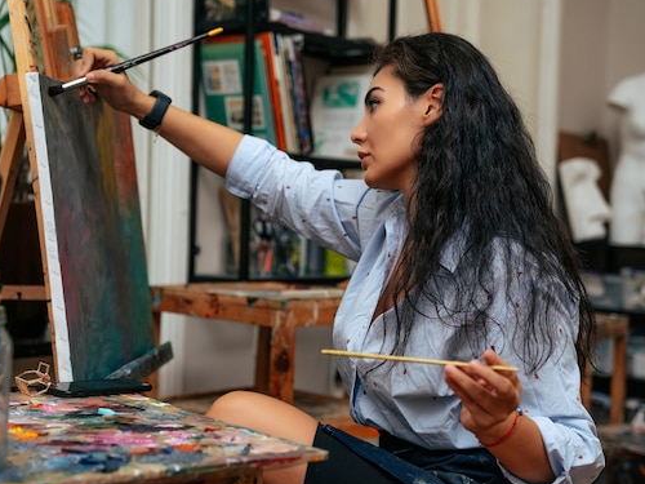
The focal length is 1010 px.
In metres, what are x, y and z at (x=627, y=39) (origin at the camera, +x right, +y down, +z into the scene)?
(1.31, -0.87, 4.30)

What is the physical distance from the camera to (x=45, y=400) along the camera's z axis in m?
1.22

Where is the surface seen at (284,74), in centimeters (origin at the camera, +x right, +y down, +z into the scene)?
(-10, -44, 262)

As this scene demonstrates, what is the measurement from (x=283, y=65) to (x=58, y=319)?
4.58ft

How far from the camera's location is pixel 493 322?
135 centimetres

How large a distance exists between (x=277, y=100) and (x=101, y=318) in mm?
1193

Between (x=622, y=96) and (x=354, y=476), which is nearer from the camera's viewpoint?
(x=354, y=476)

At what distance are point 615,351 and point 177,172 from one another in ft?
4.71

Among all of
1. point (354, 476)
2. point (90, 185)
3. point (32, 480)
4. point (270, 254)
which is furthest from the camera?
point (270, 254)

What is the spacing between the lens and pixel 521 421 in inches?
46.8

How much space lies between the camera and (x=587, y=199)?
380 cm

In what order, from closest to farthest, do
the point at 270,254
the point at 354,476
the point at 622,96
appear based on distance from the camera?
the point at 354,476 < the point at 270,254 < the point at 622,96

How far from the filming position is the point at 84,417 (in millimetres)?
1131

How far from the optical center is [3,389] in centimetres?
94

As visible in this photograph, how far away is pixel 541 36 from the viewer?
3724mm

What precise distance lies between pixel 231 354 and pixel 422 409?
4.97 feet

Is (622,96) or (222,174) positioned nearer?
(222,174)

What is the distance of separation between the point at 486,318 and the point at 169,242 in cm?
141

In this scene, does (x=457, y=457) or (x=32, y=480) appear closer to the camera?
(x=32, y=480)

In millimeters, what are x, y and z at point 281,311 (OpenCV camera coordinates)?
(-84, 145, 2091)

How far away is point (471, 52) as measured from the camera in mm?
1535

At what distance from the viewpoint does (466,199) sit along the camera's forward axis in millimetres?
1451

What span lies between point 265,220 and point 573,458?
64.9 inches
